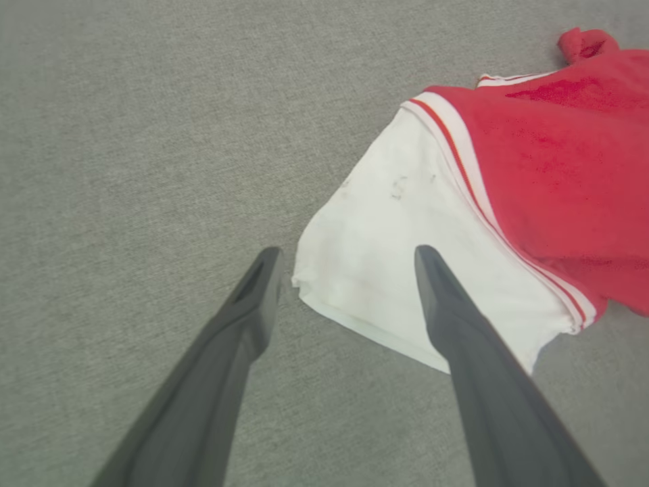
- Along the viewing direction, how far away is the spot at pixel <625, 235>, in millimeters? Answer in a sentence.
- The distance between the lens and the spot at pixel <625, 235> is 147 mm.
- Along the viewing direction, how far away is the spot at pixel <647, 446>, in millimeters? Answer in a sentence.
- The distance between the lens and the spot at pixel <647, 446> is 168 mm.
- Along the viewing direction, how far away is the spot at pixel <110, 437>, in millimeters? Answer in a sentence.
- The distance between the lens and the spot at pixel <110, 437> is 157 mm.
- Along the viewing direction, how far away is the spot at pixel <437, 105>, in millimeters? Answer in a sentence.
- The distance between the lens and the spot at pixel <437, 105> is 177 mm.
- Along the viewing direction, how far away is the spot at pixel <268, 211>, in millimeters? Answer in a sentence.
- The distance between the lens and the spot at pixel <268, 211> is 185 mm.
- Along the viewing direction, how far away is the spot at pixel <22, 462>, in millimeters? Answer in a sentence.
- The distance between the lens and the spot at pixel <22, 462> is 153 mm.
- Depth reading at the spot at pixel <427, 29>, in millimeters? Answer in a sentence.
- The depth of the spot at pixel <427, 29> is 231 mm.
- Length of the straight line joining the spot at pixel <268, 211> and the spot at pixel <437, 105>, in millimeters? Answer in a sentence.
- Going straight from the spot at pixel <268, 211> to the spot at pixel <437, 105> covers 111 mm.
